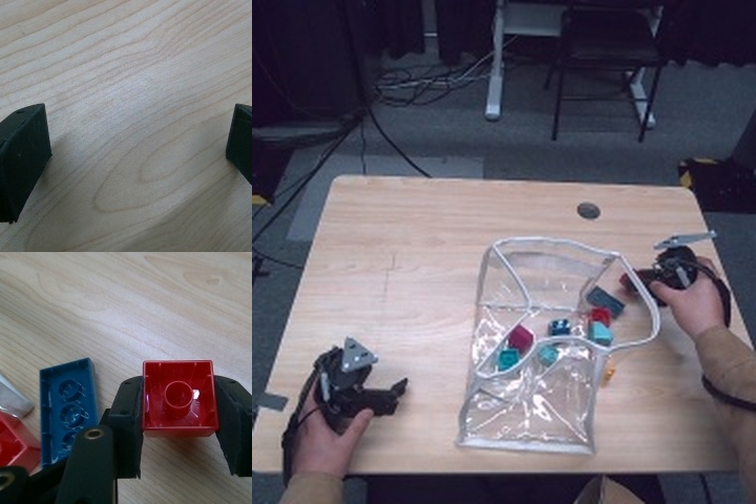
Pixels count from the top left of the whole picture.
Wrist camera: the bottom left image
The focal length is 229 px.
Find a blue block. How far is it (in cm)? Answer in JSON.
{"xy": [66, 406], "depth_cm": 12.9}
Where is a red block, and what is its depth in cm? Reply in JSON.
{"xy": [179, 397], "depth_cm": 10.3}
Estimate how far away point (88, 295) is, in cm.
17.8
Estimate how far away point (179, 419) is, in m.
0.098
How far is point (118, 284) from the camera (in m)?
0.179
